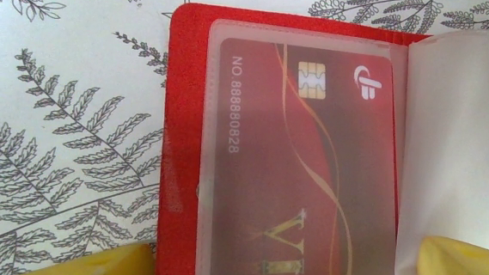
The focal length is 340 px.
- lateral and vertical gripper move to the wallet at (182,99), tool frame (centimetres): left: 2.8 and up: 4.0
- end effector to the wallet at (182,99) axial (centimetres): 1.8
